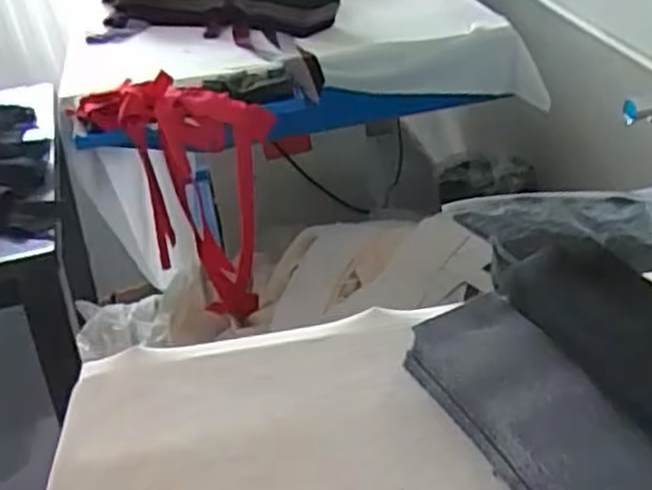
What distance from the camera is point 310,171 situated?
7.005 ft

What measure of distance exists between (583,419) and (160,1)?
1.248 meters

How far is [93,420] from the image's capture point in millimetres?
632

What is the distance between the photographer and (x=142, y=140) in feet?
3.698

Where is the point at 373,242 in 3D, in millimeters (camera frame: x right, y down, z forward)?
(85, -4, 1298)

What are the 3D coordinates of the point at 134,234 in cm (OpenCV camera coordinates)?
(-34.2, -1.9, 137.8)

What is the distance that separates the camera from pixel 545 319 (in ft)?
1.930

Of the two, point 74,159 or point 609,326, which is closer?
point 609,326

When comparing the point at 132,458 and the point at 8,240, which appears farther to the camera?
the point at 8,240

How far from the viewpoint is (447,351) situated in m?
0.580

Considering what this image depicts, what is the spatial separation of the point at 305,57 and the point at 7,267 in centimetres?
58.8

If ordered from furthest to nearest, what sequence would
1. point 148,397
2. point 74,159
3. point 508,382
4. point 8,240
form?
point 74,159, point 8,240, point 148,397, point 508,382

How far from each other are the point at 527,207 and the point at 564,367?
0.487 meters

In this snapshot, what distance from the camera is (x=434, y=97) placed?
1335 mm

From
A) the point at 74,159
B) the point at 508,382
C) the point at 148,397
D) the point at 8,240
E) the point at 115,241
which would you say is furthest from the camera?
the point at 115,241

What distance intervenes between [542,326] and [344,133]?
1.512m

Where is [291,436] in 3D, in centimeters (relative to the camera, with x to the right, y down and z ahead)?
(-2.7, 15.3, 59.7)

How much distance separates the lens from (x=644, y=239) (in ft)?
3.008

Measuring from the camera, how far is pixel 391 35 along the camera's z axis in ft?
4.405

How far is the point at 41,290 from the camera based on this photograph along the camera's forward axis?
967 mm

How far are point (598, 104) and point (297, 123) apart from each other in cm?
71.4

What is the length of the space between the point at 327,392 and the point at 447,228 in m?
0.690

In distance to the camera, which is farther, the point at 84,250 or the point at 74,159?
the point at 84,250
